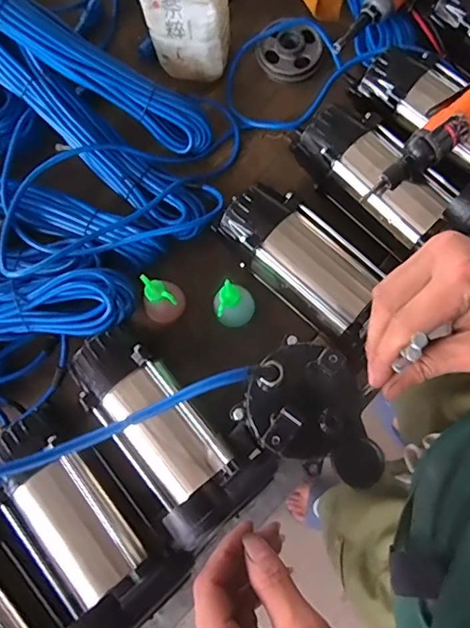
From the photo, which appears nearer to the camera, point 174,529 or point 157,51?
point 174,529

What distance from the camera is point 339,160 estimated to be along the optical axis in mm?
574

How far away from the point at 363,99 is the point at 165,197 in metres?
0.277

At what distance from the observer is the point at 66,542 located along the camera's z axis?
1.661ft

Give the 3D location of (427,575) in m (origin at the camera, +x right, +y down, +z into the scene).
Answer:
(0.149, 0.201, 0.379)

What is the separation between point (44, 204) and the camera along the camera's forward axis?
635 mm

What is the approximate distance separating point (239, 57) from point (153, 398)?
0.477m

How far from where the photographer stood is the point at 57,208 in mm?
631

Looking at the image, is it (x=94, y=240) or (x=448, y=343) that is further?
(x=94, y=240)

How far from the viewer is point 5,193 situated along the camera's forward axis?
25.14 inches

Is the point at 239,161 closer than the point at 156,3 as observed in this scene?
No

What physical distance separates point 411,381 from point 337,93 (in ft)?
1.695

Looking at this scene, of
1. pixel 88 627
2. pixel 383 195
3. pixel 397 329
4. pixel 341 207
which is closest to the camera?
pixel 397 329

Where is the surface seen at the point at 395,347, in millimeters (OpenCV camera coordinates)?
(94, 19, 284)

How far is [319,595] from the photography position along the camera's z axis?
3.873ft

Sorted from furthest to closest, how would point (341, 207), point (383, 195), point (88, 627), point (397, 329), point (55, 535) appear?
point (341, 207) → point (383, 195) → point (55, 535) → point (88, 627) → point (397, 329)

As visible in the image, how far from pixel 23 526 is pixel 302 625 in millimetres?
340

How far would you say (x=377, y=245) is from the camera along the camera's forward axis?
616mm

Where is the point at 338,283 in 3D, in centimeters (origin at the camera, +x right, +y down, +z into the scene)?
(11.6, -3.5, 54.7)

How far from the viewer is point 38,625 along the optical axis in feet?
1.708

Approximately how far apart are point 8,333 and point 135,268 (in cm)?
15.8

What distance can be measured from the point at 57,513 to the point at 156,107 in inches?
18.69

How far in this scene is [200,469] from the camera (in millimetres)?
518
